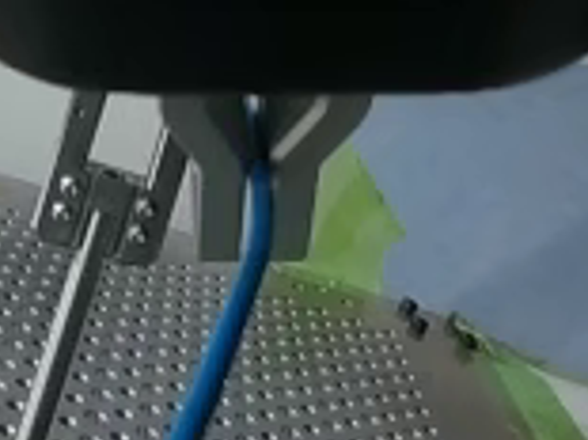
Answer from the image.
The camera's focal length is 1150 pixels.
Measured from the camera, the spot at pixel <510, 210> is 990 mm away.
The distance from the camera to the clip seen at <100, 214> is 277 mm.
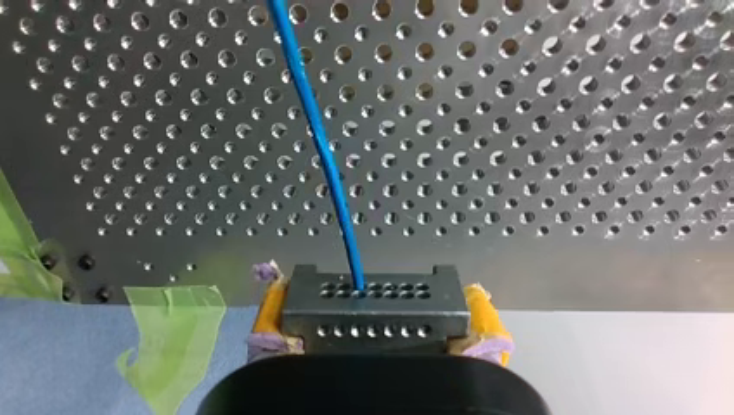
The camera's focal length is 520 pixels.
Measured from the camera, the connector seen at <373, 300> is 128 mm away.
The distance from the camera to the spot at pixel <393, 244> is 329 mm.
